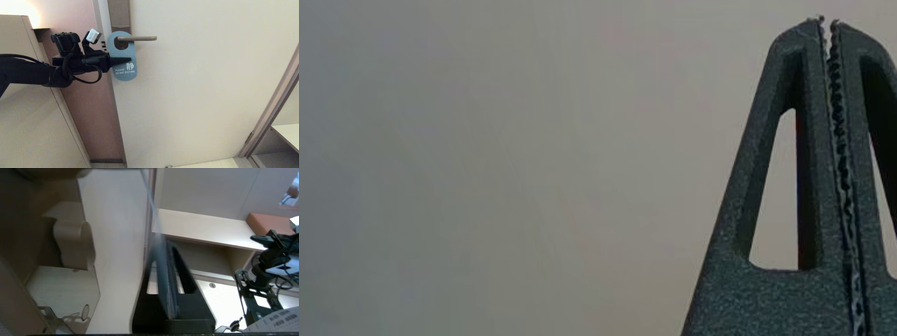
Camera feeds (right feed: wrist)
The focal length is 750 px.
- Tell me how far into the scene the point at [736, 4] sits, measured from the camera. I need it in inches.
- Depth: 21.4 in.
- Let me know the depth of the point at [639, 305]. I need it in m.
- 0.816 m.
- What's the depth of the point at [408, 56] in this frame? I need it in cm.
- Estimated at 61.3 cm.
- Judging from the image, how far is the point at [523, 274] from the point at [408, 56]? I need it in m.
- approx 0.271 m
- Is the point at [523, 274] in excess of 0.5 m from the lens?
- yes
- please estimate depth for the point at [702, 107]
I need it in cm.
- It's 61.9 cm away.
